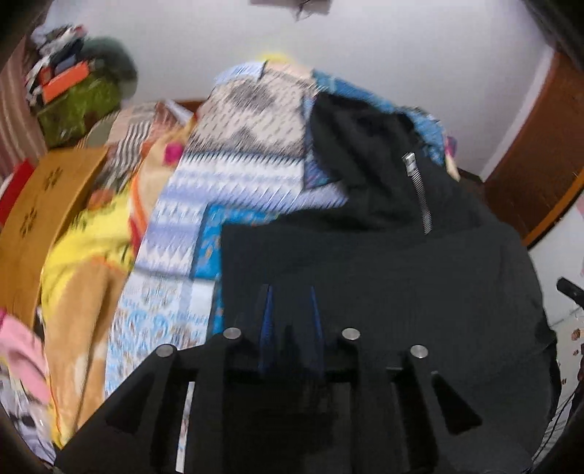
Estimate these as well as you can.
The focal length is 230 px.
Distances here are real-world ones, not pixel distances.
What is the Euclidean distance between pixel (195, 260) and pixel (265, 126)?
10.1 inches

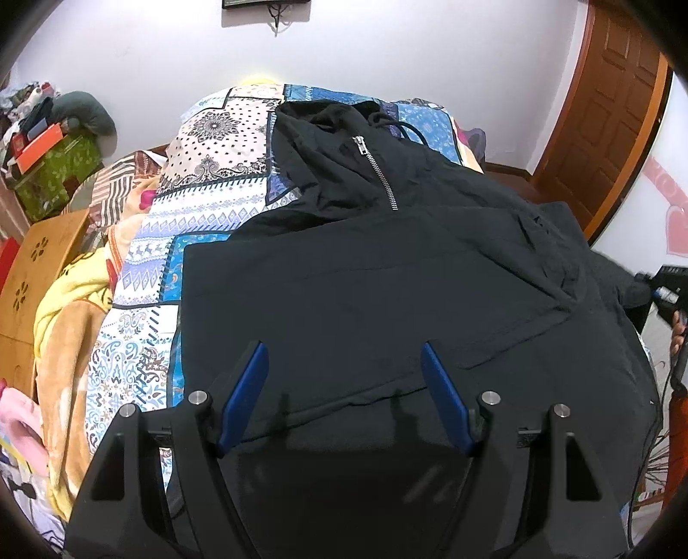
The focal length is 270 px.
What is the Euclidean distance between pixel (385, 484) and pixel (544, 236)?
12.4 inches

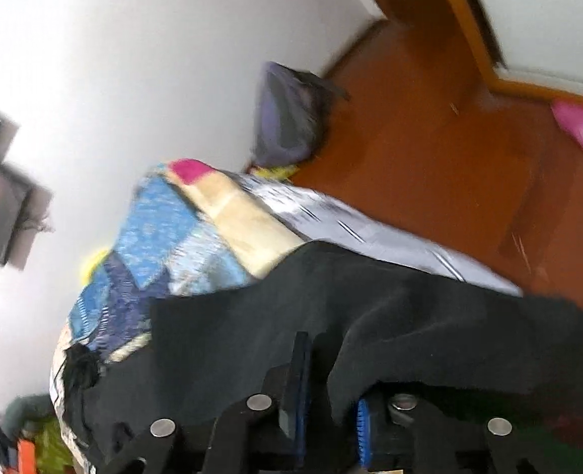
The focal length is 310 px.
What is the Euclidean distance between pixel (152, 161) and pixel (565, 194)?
59.9 inches

